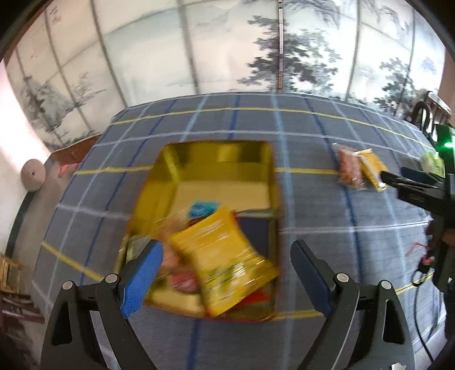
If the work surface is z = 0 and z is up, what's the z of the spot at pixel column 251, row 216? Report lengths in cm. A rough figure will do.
approximately 2 cm
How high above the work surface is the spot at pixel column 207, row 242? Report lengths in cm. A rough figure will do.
approximately 5 cm
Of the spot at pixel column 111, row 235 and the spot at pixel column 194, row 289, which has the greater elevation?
the spot at pixel column 194, row 289
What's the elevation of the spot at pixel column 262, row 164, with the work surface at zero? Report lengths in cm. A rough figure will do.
approximately 0 cm
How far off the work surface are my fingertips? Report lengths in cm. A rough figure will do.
approximately 8 cm
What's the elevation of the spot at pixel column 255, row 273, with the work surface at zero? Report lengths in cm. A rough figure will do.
approximately 4 cm
